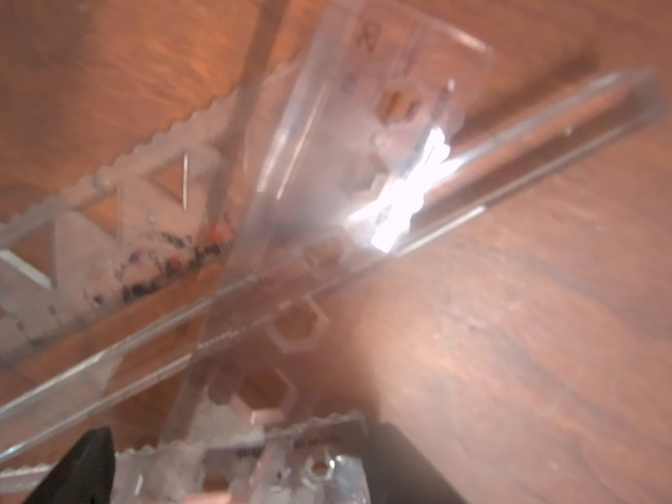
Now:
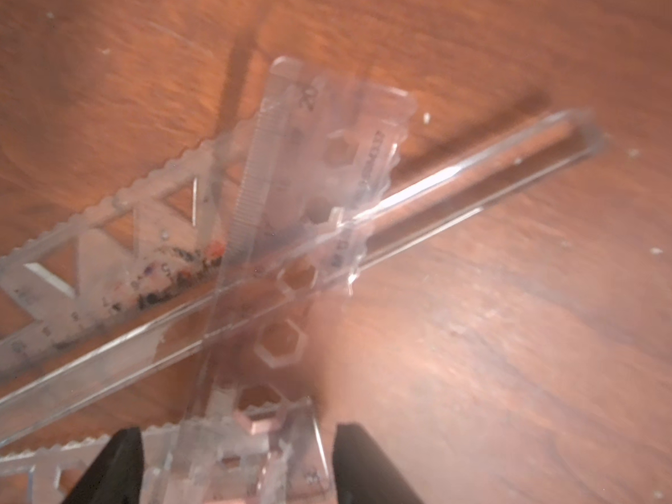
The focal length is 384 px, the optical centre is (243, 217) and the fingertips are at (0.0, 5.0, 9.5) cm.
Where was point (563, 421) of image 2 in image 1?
[590, 423]
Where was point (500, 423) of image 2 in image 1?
[521, 425]
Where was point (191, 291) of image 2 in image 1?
[182, 281]
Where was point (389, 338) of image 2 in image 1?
[403, 334]
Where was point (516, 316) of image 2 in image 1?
[542, 309]
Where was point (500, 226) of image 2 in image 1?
[529, 209]
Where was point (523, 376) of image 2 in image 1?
[548, 374]
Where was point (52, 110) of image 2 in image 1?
[21, 75]
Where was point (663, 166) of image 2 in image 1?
out of view
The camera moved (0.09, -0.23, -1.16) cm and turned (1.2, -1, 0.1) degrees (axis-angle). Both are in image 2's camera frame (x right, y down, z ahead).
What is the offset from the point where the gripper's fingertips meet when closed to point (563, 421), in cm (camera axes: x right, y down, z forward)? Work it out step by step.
In image 1: (590, 423)
Lens distortion: small
Corrected for the turn = (590, 423) rotated by (-1.2, 1, -0.1) degrees = (607, 436)
Shift in x = 607 - 563 = 44 px
Pixels from centre = 607 - 243 = 364 px
Depth = (focal length × move right - pixels from centre × move ahead) / shift = (384 × 0.09 - 364 × (-1.16)) / 44 = (34.56 - (-422.24)) / 44 = 456.8 / 44 = 10.4 cm
Right of the camera ≈ 8.7 cm
Down from the camera ≈ 5.2 cm
Offset = (right, down, depth) - fingertips = (8.7, 5.2, 10.4) - (0.0, 5.0, 9.5) = (8.7, 0.2, 0.9) cm
Between the fingers? no
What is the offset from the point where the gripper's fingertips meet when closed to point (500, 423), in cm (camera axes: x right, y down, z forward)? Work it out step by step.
In image 1: (521, 425)
Lens distortion: small
Corrected for the turn = (521, 425) rotated by (-1.2, 1, -0.1) degrees = (535, 438)
Shift in x = 535 - 500 = 35 px
Pixels from centre = 535 - 243 = 292 px
Depth = (focal length × move right - pixels from centre × move ahead) / shift = (384 × 0.09 - 292 × (-1.16)) / 35 = (34.56 - (-338.72)) / 35 = 373.28 / 35 = 10.7 cm
Right of the camera ≈ 7.2 cm
Down from the camera ≈ 5.4 cm
Offset = (right, down, depth) - fingertips = (7.2, 5.4, 10.7) - (0.0, 5.0, 9.5) = (7.2, 0.4, 1.2) cm
Between the fingers? no
